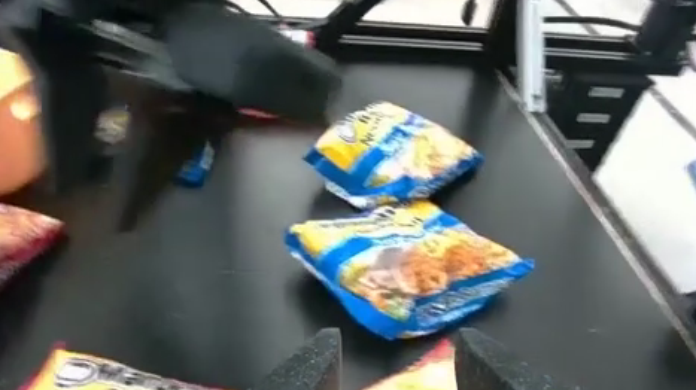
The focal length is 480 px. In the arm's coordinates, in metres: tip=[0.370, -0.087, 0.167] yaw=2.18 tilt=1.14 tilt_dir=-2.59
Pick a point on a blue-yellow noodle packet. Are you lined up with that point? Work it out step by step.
Blue-yellow noodle packet: pixel (413, 273)
Going straight down, the gripper lands: below the image
Offset right in the image ≈ 0.042 m
Offset up in the image ≈ 0.151 m
Image right, in the arm's axes = (cos(yaw), sin(yaw)) = (cos(2.18), sin(2.18)) = (-0.572, 0.820)
Image up, in the arm's axes = (-sin(yaw), cos(yaw)) = (-0.820, -0.572)
Move = offset right * image right + offset up * image up = 0.042 * (-0.572, 0.820) + 0.151 * (-0.820, -0.572) = (-0.148, -0.052) m
Target = tip + move = (0.370, -0.087) + (-0.148, -0.052) = (0.222, -0.139) m
Distance to move = sqrt((-0.148)^2 + (-0.052)^2) = 0.157 m
Lined up (within 0.02 m)? 0.157 >= 0.02, so no
